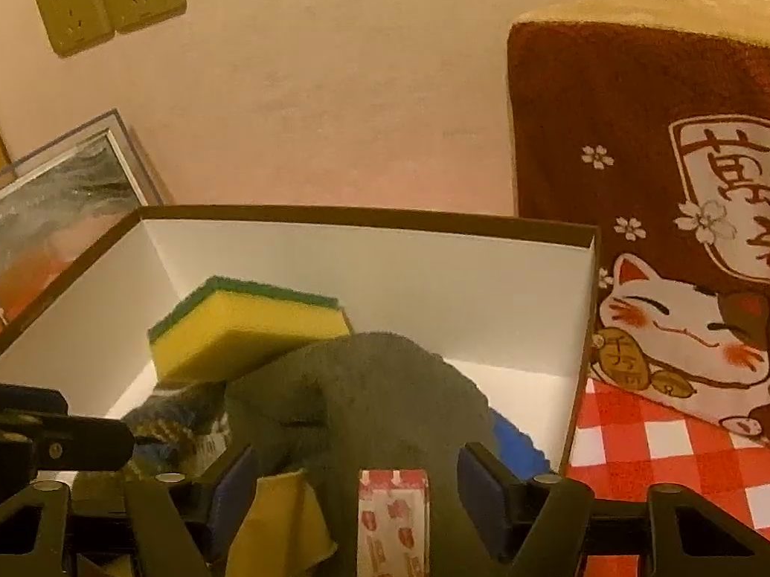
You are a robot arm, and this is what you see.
- estimated depth of the yellow-green sponge at pixel (246,333) (centimetres): 29.4
- far object the brown cat cushion at pixel (730,223) vs the grey cloth at pixel (373,393): grey cloth
- depth at the mustard pouch at pixel (277,526) (centimetres): 24.6
- the yellow-green sponge at pixel (246,333) length estimate (centimetres): 10.3
- depth at the red-printed plaster strip at pixel (391,534) (centimetres): 23.5
